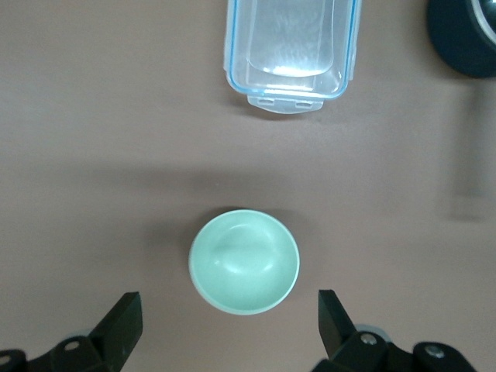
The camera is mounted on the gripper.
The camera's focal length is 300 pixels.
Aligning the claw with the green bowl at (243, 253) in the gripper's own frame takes 0.2 in to the right and 2.3 in down.
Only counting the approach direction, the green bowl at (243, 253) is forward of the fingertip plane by 9.4 in.
